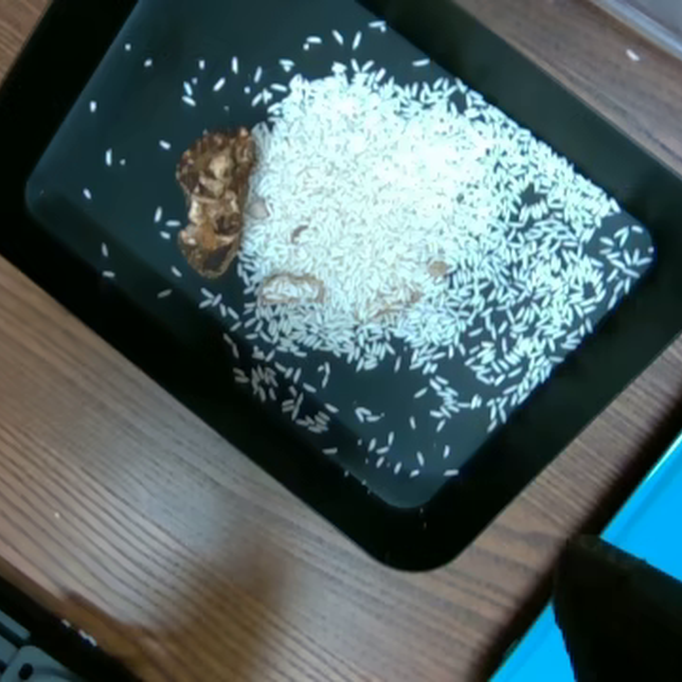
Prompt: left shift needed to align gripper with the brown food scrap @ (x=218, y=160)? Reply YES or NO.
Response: YES.

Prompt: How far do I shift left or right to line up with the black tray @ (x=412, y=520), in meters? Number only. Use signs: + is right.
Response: 0.069

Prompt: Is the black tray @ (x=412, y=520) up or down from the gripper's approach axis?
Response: down

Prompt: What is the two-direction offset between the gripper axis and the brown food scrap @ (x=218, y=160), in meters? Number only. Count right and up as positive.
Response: [-0.019, 0.028]

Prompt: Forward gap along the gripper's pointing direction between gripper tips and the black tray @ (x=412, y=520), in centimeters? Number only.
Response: 15.2

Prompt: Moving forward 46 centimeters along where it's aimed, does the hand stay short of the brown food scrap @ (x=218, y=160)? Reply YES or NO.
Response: NO.

